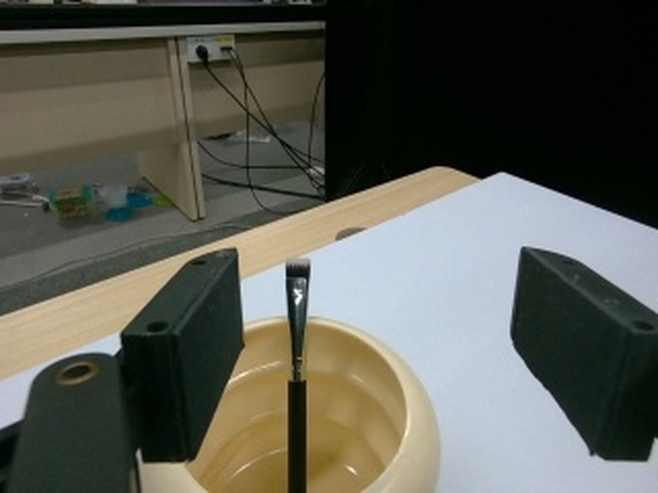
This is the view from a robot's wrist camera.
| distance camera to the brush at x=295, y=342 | 175 mm |
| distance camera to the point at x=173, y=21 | 993 mm |
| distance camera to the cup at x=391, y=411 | 177 mm |
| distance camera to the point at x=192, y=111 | 1551 mm |
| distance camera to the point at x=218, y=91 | 1568 mm |
